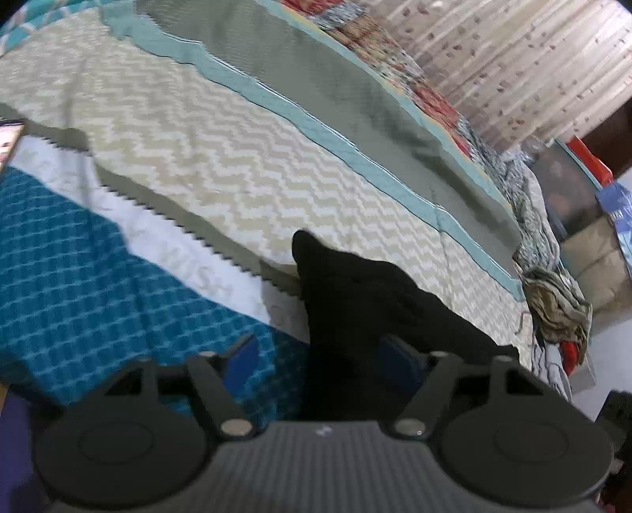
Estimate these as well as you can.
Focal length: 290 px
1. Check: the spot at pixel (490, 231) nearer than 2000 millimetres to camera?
Yes
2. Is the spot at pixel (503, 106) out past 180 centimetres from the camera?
No
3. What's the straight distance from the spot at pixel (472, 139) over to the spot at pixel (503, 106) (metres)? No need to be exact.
0.38 metres
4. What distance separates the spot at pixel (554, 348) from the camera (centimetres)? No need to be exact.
61 centimetres
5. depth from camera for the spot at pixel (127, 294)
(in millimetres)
160 millimetres
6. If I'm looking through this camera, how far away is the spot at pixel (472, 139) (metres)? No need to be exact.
1.08 metres
